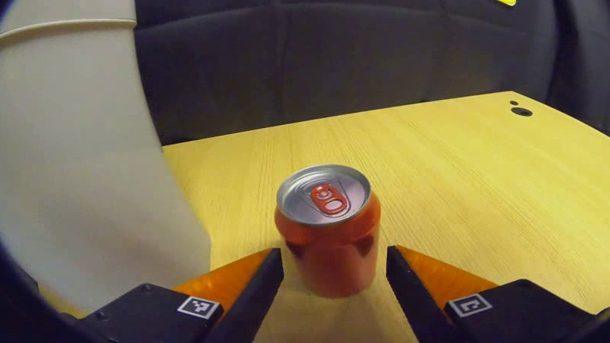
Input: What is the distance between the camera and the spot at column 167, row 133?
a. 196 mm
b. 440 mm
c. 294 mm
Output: b.
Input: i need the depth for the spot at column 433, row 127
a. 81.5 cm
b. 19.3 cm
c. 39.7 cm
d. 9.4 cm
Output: c.
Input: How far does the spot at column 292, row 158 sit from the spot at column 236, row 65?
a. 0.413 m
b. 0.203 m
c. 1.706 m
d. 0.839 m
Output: b.
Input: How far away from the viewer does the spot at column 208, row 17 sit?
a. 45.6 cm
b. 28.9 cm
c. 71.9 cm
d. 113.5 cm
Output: b.
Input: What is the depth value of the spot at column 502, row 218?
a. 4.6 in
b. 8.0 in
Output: b.
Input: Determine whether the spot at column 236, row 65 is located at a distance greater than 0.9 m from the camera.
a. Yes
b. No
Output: b.
